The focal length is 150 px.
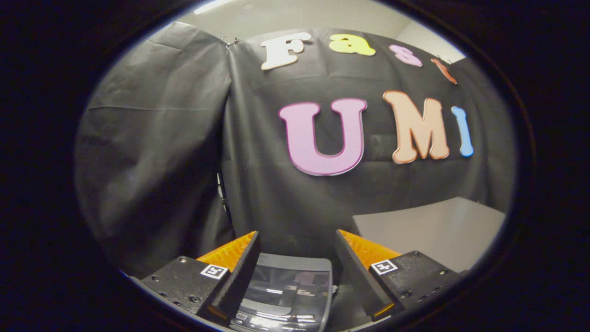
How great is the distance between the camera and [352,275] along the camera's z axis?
0.084 metres

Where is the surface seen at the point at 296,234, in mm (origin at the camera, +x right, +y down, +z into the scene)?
(-8, 263, 508)

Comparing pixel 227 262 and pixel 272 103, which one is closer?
pixel 227 262

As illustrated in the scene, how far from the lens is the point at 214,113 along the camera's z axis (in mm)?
442

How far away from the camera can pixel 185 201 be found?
1.193 feet

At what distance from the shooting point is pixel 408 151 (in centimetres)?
42.1

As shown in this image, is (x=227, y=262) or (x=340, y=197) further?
(x=340, y=197)

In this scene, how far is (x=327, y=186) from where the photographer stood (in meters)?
0.484

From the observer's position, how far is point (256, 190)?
20.58 inches

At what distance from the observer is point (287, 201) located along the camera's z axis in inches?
19.87

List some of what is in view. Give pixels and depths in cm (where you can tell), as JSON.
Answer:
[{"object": "washing machine lid", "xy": [290, 287]}, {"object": "small square marker tag", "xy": [214, 271], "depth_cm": 6.3}]

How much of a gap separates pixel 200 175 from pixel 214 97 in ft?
1.075

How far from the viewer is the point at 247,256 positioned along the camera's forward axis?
0.331 feet

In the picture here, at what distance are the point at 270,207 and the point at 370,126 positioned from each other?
474 millimetres

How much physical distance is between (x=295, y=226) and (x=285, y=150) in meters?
0.307

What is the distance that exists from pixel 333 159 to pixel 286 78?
396 mm

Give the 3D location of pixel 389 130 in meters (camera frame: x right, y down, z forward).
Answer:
(0.307, -0.161, 0.430)

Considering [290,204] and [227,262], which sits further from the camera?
[290,204]
